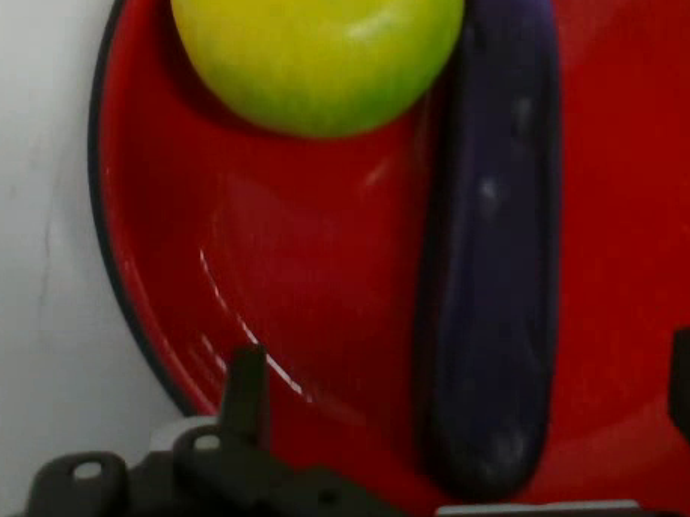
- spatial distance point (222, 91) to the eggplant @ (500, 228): 3.3 inches
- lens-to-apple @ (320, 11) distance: 9.1 inches
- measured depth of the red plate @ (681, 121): 11.5 inches
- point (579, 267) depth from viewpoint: 11.1 inches
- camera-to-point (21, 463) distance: 10.2 inches
